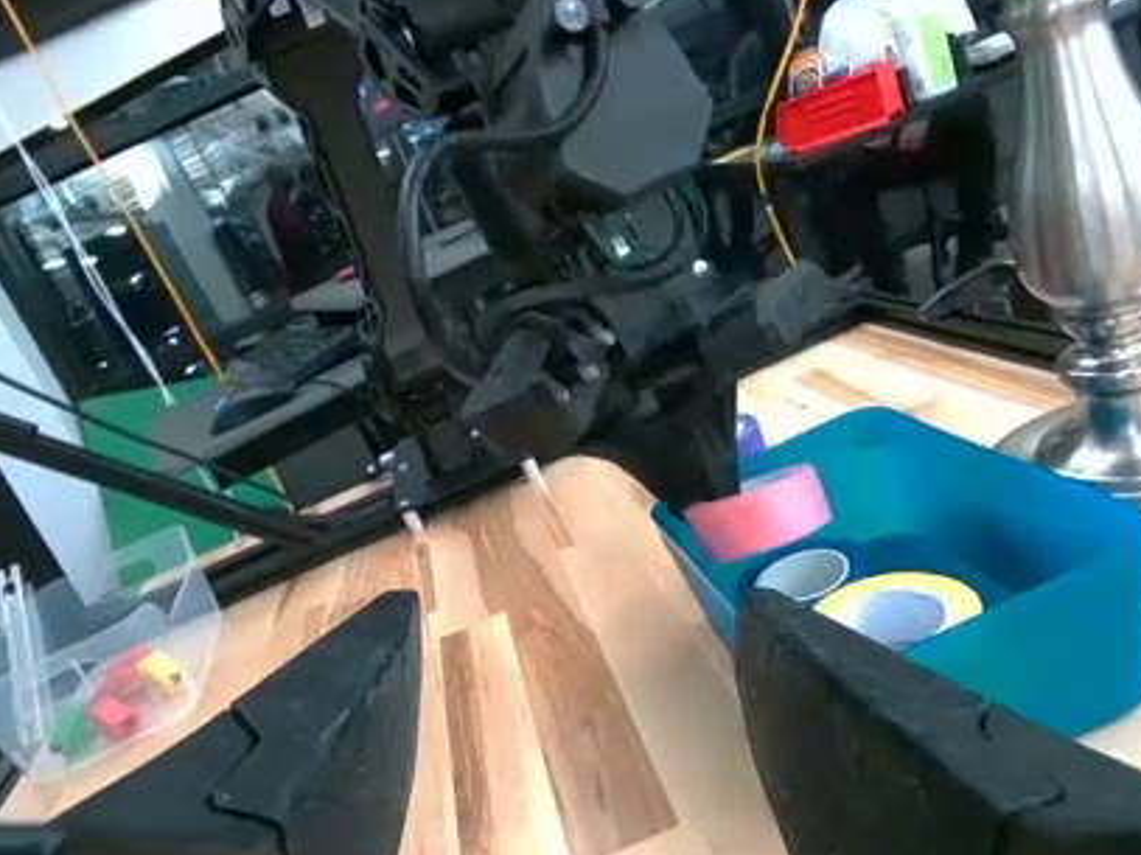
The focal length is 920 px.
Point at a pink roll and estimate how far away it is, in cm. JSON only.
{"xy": [752, 522], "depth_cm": 39.7}
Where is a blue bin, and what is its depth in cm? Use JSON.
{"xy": [946, 508], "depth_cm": 42.1}
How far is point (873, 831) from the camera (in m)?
0.07
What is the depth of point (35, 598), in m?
0.74
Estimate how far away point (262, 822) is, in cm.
5.8
